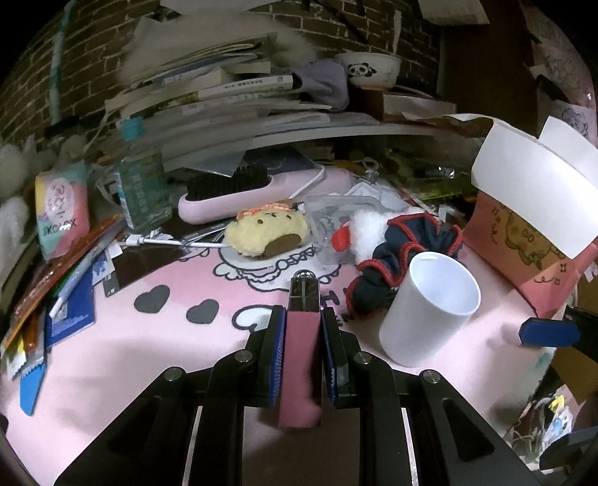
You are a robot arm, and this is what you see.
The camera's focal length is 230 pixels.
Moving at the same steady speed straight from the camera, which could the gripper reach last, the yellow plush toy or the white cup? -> The yellow plush toy
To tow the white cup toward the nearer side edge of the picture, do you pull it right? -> Yes
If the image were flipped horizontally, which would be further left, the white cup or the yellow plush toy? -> The white cup
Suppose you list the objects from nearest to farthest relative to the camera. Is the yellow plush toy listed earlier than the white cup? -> No
